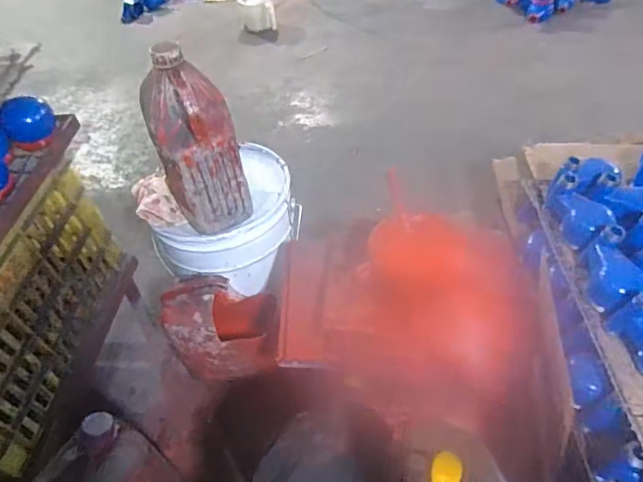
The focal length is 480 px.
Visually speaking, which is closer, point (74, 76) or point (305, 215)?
point (305, 215)

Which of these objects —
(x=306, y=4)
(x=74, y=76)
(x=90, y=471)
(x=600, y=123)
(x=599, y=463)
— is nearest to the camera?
(x=90, y=471)

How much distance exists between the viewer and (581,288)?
0.82m

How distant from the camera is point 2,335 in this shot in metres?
0.69

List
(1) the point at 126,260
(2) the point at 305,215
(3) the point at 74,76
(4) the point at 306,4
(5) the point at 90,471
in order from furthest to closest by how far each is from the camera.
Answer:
(4) the point at 306,4 → (3) the point at 74,76 → (2) the point at 305,215 → (1) the point at 126,260 → (5) the point at 90,471

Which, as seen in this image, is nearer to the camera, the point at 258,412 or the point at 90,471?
the point at 90,471

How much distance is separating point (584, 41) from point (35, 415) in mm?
2126

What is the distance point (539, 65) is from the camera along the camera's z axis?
178.3 centimetres

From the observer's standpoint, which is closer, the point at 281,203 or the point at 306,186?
the point at 281,203

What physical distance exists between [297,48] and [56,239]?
4.721 ft

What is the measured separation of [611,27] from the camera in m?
1.92

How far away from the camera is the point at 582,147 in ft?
3.52

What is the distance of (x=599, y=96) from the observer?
5.507ft

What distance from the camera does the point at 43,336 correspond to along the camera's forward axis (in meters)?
0.79

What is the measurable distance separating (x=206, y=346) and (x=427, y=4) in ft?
6.38

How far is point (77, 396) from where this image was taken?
859 mm

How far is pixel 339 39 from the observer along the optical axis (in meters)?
1.97

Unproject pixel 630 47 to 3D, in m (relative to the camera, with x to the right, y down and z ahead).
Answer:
(1.237, -0.774, 1.938)

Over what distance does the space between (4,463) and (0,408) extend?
8.6 cm

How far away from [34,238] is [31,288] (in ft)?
0.27

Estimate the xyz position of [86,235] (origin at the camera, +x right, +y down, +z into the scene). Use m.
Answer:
(-0.449, -0.010, 0.901)

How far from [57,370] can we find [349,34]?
66.43 inches

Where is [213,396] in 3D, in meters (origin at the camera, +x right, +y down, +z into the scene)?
(-0.214, 0.308, 0.936)
